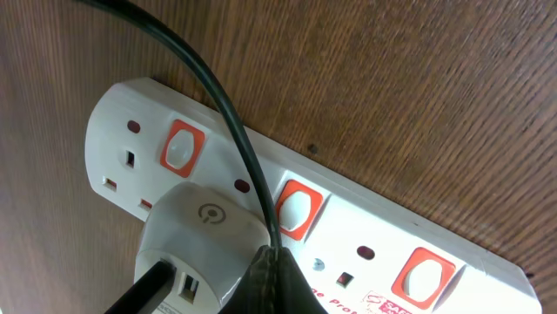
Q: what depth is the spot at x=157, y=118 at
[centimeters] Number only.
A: 12.3
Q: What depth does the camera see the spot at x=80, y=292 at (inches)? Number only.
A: 11.2
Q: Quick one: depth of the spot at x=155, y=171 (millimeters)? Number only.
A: 132
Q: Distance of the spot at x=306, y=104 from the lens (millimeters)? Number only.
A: 122
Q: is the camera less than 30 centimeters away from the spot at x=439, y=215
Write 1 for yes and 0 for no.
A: 1
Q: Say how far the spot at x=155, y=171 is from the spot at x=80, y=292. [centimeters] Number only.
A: 24.6
